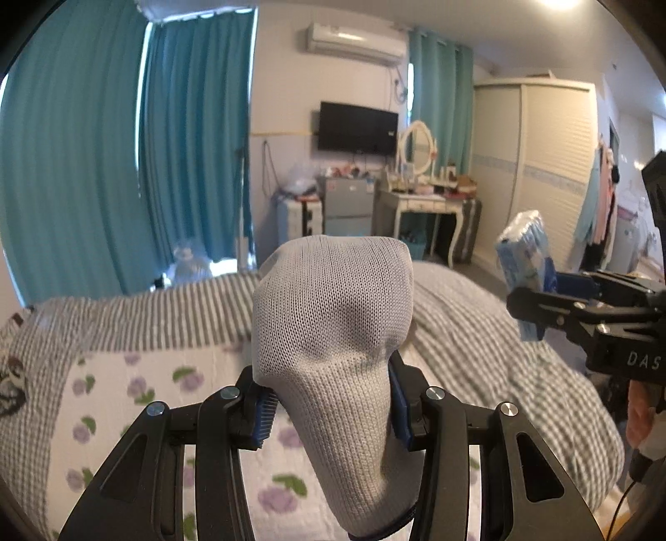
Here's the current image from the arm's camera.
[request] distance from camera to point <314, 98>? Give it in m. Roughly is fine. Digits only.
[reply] 1.71
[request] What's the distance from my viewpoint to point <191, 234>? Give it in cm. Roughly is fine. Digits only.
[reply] 201
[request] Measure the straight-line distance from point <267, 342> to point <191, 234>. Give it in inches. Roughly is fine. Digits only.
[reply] 91
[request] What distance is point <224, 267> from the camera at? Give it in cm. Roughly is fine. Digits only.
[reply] 216
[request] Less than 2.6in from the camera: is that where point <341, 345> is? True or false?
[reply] False
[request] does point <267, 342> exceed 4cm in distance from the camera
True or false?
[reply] True
